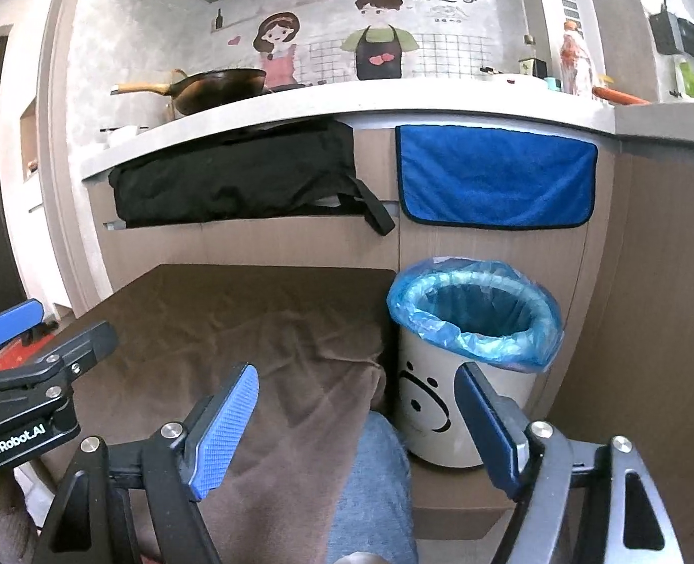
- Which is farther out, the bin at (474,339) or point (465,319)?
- Point (465,319)
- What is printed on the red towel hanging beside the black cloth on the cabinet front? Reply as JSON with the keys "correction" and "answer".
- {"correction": "The towel hanging beside the black cloth is blue, not red.", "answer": "No print is visible on it; it is plain with a dark border."}
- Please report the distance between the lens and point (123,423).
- 24.4 cm
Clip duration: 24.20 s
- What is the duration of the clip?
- 24.20 s
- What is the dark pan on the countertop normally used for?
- Cooking or frying food
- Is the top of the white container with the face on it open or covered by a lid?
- Open, no lid
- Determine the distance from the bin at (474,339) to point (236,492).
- 29.0 cm
